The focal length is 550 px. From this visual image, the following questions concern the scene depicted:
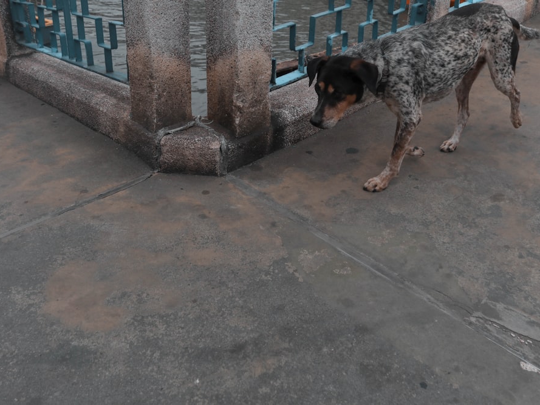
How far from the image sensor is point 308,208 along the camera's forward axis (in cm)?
345

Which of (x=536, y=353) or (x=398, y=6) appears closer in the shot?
(x=536, y=353)

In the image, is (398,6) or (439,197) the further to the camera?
(398,6)

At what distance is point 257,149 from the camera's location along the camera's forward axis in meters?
4.02

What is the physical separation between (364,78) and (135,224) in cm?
161

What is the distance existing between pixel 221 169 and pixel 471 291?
187cm

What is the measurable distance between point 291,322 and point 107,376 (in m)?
0.82

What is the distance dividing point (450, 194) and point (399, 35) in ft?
3.84

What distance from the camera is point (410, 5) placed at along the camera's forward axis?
5.58 metres

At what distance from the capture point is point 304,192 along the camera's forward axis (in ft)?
11.9

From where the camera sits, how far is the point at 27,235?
3.13 m

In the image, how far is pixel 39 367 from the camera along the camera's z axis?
7.43ft

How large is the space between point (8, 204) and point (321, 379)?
7.55 feet

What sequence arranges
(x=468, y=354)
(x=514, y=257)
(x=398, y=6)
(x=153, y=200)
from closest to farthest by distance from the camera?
(x=468, y=354), (x=514, y=257), (x=153, y=200), (x=398, y=6)

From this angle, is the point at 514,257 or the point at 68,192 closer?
the point at 514,257

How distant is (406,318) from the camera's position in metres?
2.54

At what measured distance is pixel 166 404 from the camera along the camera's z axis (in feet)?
6.93

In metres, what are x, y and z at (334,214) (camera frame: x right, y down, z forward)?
(0.40, 0.07, 3.40)

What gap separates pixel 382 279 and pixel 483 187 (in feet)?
4.34

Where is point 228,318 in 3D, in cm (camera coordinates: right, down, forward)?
(-19, 54, 255)

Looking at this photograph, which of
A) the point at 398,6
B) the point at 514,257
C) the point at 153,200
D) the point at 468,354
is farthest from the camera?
the point at 398,6

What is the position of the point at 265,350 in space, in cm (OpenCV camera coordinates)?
(-2, 64, 237)

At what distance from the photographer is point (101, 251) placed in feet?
9.90
